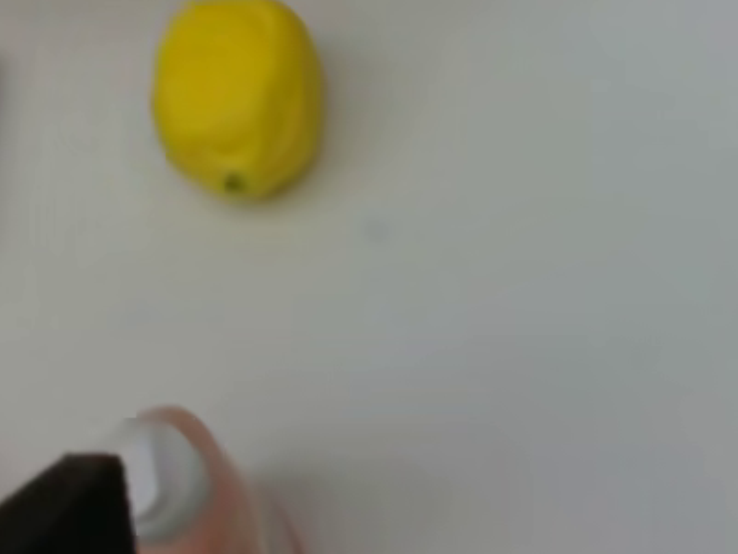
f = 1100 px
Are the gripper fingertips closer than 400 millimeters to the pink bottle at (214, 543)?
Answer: yep
